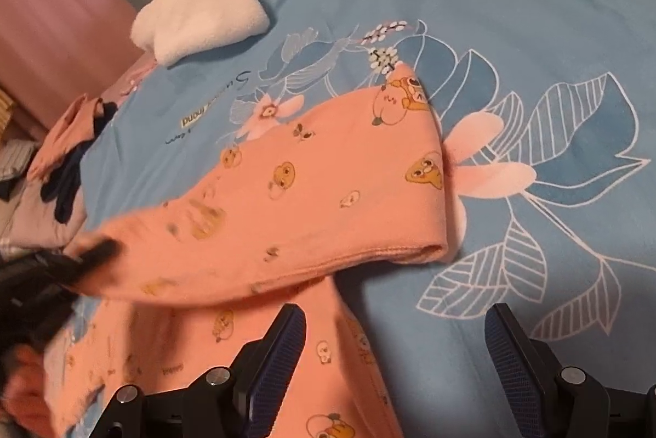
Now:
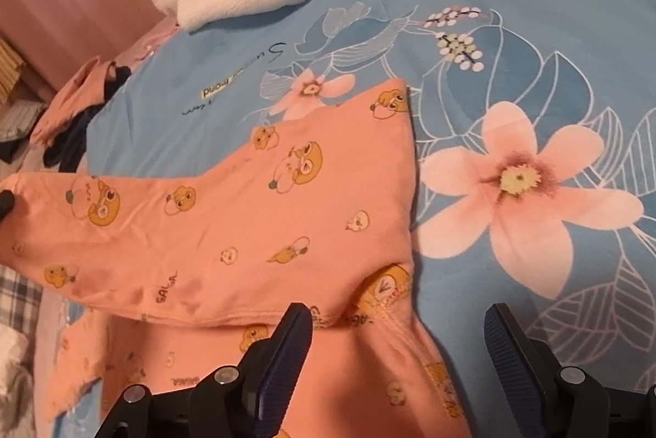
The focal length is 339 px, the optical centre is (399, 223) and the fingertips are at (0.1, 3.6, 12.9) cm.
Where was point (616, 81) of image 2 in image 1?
[524, 67]
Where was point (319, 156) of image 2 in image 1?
[274, 169]
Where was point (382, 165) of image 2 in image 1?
[318, 170]
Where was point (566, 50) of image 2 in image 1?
[481, 47]
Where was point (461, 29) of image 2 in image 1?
[388, 43]
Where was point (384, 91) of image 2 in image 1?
[326, 107]
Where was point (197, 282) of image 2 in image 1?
[181, 287]
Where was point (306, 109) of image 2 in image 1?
[264, 129]
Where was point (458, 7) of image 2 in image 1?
[388, 23]
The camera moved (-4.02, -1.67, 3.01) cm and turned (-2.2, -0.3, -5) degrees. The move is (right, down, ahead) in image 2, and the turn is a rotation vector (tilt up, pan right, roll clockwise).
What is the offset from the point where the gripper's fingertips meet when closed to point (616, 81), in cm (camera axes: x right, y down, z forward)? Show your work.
Same point in image 1: (524, 67)
Lens distortion: too large to triangulate
Depth by eye ≈ 16.1 cm
Right of the camera ≈ 13.1 cm
Down from the camera ≈ -8.6 cm
From the fingertips = (right, down, depth) - fingertips = (13.1, -8.6, 16.1) - (0.1, 3.6, 12.9) = (13.0, -12.2, 3.2) cm
Between the fingers? no
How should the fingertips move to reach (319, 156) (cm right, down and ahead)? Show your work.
Same point in image 1: (274, 169)
Lens distortion: too large to triangulate
Depth by eye ≈ 20.9 cm
Right of the camera ≈ -5.1 cm
Down from the camera ≈ -4.2 cm
From the fingertips = (right, down, depth) - fingertips = (-5.1, -4.2, 20.9) - (0.1, 3.6, 12.9) = (-5.2, -7.8, 8.0) cm
Between the fingers? no
